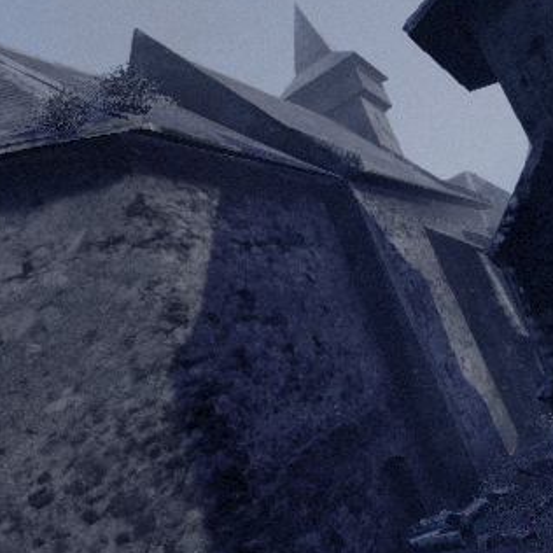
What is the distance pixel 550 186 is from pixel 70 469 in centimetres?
666

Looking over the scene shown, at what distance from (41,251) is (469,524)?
792 centimetres

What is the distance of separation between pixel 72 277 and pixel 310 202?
247 inches

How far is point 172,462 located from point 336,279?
5909 mm

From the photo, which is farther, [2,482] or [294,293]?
[294,293]

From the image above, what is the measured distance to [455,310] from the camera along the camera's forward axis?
48.9 ft

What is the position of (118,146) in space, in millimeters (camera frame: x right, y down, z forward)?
(-2184, -1766, 7437)

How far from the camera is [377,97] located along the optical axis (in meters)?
26.6

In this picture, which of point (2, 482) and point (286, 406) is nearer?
point (2, 482)

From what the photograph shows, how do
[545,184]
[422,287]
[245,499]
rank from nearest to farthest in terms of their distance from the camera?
[245,499] < [545,184] < [422,287]

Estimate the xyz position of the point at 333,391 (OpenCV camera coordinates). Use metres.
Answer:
(0.88, 1.91, 9.44)

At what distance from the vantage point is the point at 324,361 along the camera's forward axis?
31.5ft

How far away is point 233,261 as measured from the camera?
8.53 m

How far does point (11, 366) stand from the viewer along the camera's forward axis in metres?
6.30

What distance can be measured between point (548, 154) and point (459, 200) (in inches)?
492

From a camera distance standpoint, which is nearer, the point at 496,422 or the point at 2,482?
the point at 2,482

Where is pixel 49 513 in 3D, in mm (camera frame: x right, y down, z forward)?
(-2578, 2688, 6005)

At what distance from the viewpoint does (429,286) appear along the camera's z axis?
13943 mm

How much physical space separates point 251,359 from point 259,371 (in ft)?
0.73

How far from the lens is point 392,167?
20221 mm

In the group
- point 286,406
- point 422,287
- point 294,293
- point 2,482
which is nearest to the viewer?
point 2,482

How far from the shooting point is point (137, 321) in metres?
6.87

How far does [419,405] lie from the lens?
1181 centimetres
